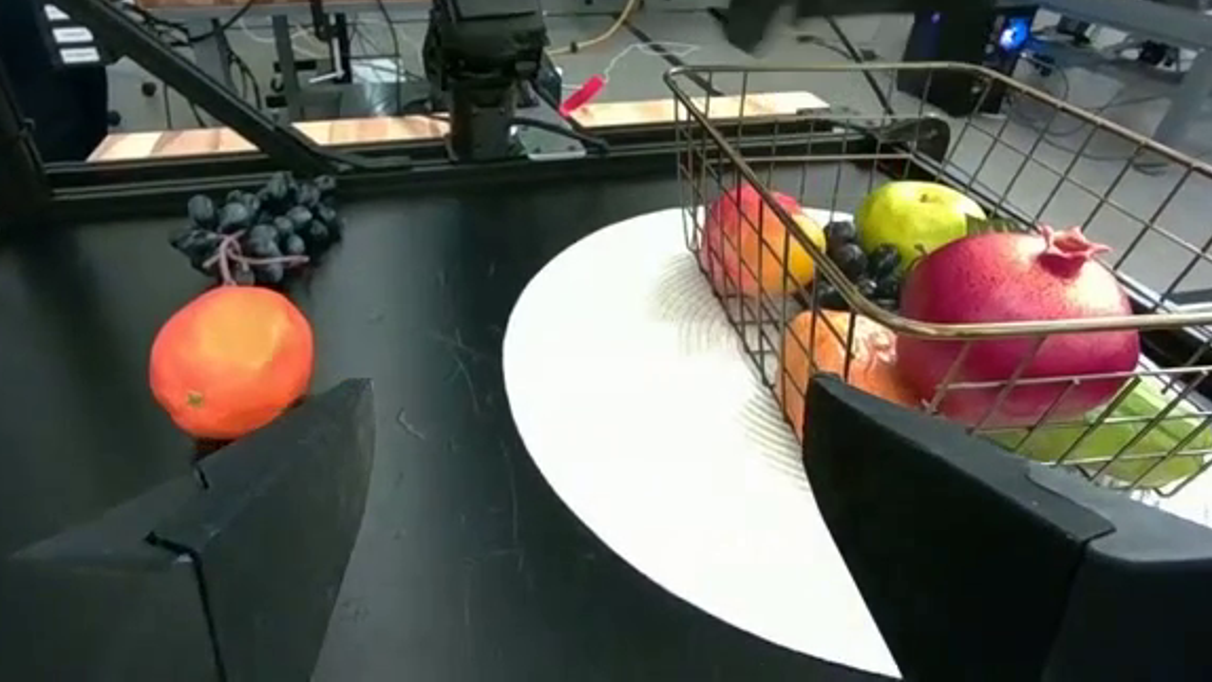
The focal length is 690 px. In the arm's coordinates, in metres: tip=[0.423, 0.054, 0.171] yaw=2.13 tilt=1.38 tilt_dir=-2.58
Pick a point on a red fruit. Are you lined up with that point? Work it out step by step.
Red fruit: pixel (1008, 288)
Going straight down, the gripper lands: below the image
Gap right in the image ~ 0.159 m
Gap up in the image ~ 0.127 m
Image right, in the arm's axes = (cos(yaw), sin(yaw)) = (cos(2.13), sin(2.13)) = (-0.531, 0.848)
Image up, in the arm's axes = (-sin(yaw), cos(yaw)) = (-0.848, -0.531)
Move = gap right * image right + gap up * image up = 0.159 * (-0.531, 0.848) + 0.127 * (-0.848, -0.531) = (-0.192, 0.067) m
Target = tip + move = (0.423, 0.054) + (-0.192, 0.067) = (0.231, 0.121) m
Length of the move = sqrt((-0.192)**2 + 0.067**2) = 0.203 m
Lined up (within 0.02 m)? 0.203 >= 0.02, so no
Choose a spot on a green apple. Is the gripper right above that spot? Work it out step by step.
Green apple: pixel (915, 212)
Going straight down, the gripper lands: below the image
Gap right in the image ~ 0.211 m
Gap up in the image ~ 0.284 m
Image right, in the arm's axes = (cos(yaw), sin(yaw)) = (cos(2.13), sin(2.13)) = (-0.531, 0.848)
Image up, in the arm's axes = (-sin(yaw), cos(yaw)) = (-0.848, -0.531)
Move = gap right * image right + gap up * image up = 0.211 * (-0.531, 0.848) + 0.284 * (-0.848, -0.531) = (-0.353, 0.028) m
Target = tip + move = (0.423, 0.054) + (-0.353, 0.028) = (0.070, 0.082) m
Length of the move = sqrt((-0.353)**2 + 0.028**2) = 0.354 m
Lined up (within 0.02 m)? 0.354 >= 0.02, so no
